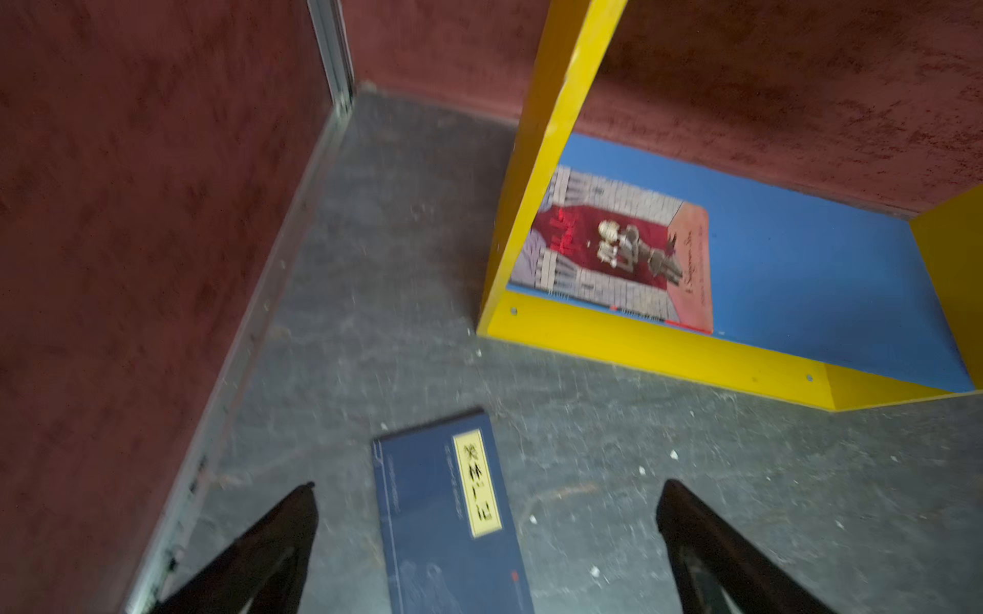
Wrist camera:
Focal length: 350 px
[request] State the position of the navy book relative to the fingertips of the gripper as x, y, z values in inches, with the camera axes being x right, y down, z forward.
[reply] (-1.2, 7.6, 9.7)
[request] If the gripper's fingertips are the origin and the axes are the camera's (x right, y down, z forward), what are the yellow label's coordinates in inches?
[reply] (-0.6, 4.3, 11.1)
